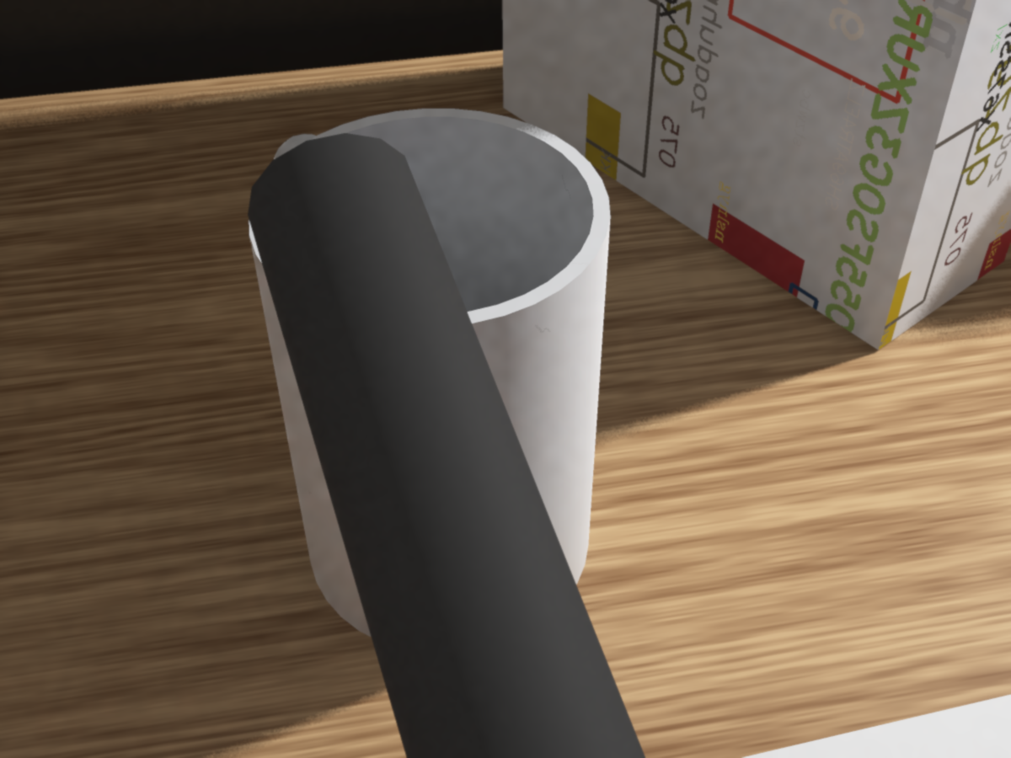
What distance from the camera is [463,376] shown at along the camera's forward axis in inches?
5.36

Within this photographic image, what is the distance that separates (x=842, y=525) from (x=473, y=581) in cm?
19.8

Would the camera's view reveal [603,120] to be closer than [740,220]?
No

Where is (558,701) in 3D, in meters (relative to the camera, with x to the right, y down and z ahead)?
(0.005, 0.029, 0.114)

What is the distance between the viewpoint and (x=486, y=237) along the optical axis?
0.271 metres

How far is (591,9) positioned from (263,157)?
0.385 feet

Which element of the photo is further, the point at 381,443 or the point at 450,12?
the point at 450,12

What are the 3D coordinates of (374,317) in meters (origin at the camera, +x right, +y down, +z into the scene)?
(-0.014, -0.007, 0.138)

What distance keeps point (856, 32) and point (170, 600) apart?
207 millimetres

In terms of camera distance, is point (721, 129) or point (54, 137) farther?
point (54, 137)

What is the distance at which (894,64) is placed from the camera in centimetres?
29.3

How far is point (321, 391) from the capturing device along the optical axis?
138 millimetres

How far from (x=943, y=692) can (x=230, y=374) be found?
7.61 inches

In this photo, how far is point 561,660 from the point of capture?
11.7cm

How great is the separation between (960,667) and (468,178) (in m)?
0.149

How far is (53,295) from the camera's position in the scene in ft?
1.182

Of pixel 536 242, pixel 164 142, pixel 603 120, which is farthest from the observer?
pixel 164 142

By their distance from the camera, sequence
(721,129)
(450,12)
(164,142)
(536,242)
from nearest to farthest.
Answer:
(536,242) → (721,129) → (164,142) → (450,12)

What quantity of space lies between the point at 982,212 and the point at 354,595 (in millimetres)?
196

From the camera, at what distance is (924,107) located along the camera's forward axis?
0.292 metres

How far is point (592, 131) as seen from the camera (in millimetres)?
395

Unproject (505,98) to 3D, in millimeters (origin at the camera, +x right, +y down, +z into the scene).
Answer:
(0, -95, 424)

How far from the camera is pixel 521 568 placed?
0.122 metres
